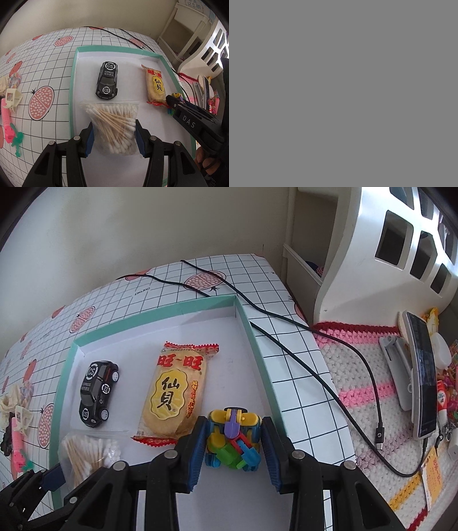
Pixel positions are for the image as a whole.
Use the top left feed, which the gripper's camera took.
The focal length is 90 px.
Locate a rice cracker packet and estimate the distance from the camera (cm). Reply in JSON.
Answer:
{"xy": [155, 86], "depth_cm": 15.0}

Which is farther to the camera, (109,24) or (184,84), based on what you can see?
(109,24)

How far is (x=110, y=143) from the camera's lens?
0.094 m

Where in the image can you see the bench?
[43,57]

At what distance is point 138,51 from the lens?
0.196 m

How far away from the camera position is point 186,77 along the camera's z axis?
0.246m

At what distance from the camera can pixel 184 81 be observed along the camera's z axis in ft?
0.795

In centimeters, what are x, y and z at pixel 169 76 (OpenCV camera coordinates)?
(14.9, -6.0, 19.9)

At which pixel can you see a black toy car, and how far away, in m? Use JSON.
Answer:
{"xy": [106, 80], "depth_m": 0.136}

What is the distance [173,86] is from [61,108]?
0.839ft

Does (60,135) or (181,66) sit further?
(181,66)

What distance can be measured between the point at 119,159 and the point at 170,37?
61.1 cm

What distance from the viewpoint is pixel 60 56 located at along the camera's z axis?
0.177 m

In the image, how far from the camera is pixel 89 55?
0.180 meters

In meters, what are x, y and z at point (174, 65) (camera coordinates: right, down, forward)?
(0.278, -0.152, 0.315)

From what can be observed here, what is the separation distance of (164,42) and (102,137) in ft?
1.647

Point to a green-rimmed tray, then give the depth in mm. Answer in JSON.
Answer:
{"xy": [72, 80], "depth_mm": 125}

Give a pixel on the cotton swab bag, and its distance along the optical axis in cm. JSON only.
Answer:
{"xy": [114, 126], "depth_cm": 10.3}

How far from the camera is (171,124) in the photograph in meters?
0.154

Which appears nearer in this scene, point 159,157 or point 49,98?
point 159,157

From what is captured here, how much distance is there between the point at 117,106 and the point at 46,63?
208 millimetres

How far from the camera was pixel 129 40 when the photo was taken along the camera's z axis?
0.267m
